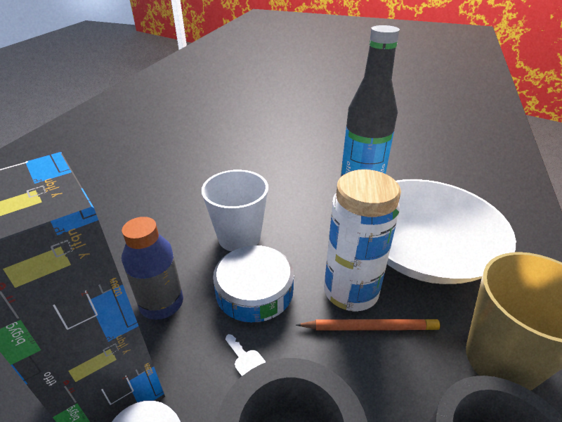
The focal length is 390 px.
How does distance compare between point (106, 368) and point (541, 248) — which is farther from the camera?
point (541, 248)

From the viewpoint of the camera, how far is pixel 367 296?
1.285 ft

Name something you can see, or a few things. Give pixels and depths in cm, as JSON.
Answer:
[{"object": "bowl", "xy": [446, 233], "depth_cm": 50.0}, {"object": "cup", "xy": [236, 219], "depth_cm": 43.7}, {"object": "key", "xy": [244, 356], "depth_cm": 36.6}, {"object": "bottle", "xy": [151, 269], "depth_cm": 36.0}]

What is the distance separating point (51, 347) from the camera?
239mm

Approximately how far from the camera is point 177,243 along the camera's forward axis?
1.616 feet

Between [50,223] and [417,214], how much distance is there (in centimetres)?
43.8

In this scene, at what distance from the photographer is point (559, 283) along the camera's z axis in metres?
0.337

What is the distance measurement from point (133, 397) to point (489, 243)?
0.407 m

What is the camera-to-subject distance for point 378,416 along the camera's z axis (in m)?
0.327

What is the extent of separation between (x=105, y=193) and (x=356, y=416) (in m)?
0.468

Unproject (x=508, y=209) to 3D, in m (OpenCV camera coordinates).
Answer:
(0.319, -0.001, 0.547)

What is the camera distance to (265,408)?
32.3cm

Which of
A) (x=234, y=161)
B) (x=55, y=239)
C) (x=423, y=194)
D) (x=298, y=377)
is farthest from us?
(x=234, y=161)

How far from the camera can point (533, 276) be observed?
34.8cm

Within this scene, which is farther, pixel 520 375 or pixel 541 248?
pixel 541 248

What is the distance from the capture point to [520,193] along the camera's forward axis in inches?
22.72

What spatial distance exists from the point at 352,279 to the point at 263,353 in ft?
0.363

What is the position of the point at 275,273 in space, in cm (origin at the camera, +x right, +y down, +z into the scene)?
(-0.6, 6.5, 40.6)
